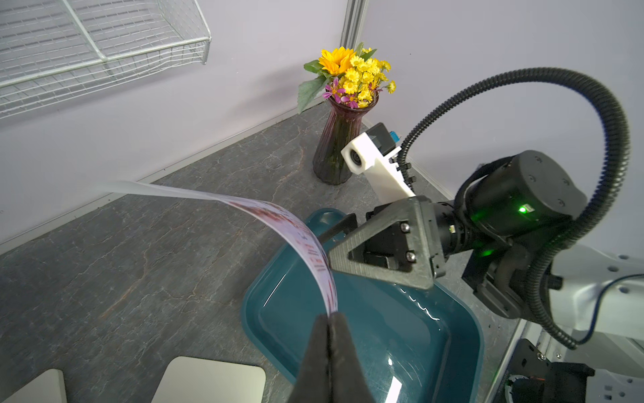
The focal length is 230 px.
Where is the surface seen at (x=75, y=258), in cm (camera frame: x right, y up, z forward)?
(-43.9, -9.8, 39.8)

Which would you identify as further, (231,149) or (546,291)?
(231,149)

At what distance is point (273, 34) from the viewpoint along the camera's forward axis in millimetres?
515

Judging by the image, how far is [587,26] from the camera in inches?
14.24

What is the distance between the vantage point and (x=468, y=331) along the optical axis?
0.39 m

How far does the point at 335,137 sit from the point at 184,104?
0.32 m

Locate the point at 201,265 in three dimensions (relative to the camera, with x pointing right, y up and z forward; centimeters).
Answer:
(-23.2, -11.8, 42.4)

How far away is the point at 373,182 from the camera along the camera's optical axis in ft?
0.78

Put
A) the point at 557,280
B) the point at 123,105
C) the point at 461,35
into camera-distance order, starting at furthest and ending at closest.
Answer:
the point at 461,35 → the point at 123,105 → the point at 557,280

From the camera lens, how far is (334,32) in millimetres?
634

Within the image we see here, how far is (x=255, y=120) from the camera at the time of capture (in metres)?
0.62

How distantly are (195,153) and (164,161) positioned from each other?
6.5cm

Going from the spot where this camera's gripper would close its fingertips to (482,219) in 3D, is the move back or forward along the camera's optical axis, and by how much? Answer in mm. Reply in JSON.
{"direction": "forward", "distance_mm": 95}

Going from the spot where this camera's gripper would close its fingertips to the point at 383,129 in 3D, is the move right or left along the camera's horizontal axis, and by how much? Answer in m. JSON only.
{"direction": "right", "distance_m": 0.058}

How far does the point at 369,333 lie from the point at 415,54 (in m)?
0.60

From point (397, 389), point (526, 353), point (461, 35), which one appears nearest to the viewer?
point (397, 389)

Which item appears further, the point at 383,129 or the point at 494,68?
the point at 494,68

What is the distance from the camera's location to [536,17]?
1.301 feet

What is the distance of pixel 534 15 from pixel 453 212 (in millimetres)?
444

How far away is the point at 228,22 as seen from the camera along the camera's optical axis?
0.44 metres

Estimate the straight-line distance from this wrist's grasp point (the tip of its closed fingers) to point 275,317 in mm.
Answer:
345

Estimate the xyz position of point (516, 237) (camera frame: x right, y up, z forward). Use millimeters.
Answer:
(161, -31, 190)

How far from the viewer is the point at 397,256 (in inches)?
7.26

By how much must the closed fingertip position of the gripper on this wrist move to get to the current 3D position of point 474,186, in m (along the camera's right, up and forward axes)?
(0.128, 0.060, 0.098)

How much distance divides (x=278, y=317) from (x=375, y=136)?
13.17 inches

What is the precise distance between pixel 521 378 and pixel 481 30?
61.3 cm
